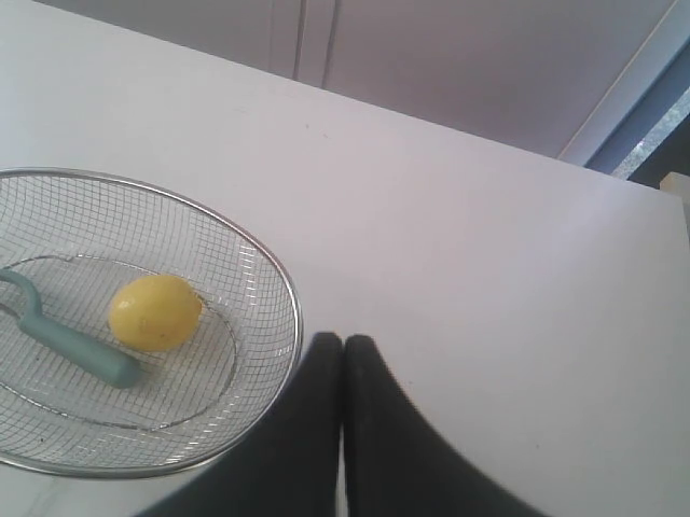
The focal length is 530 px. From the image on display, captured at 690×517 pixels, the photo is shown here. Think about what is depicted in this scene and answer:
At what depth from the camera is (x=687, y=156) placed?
0.97 m

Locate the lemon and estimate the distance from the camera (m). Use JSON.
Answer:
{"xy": [154, 312], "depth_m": 0.397}

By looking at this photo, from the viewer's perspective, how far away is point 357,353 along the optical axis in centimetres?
10.4

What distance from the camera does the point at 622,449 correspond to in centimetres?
43.6

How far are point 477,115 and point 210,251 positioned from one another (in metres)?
0.72

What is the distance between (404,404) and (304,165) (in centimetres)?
50.1

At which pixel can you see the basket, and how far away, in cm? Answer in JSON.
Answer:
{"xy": [281, 279], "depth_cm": 41.9}

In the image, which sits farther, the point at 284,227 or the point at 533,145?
the point at 533,145

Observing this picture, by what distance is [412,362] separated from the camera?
1.499 feet

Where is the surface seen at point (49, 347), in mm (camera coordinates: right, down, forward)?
(-230, 89, 420)

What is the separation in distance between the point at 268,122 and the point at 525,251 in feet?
1.03

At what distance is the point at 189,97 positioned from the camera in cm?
61.1

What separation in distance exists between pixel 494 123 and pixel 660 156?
30.7 centimetres

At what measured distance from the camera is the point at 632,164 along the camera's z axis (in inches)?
40.97

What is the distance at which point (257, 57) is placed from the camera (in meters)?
1.00

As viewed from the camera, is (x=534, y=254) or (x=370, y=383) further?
(x=534, y=254)

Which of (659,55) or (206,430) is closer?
(206,430)

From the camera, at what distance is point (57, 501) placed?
365 millimetres

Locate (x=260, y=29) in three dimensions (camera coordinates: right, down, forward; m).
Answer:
(-0.148, -0.366, 0.954)

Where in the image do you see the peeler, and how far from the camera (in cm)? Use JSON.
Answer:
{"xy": [77, 350], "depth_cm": 41.4}
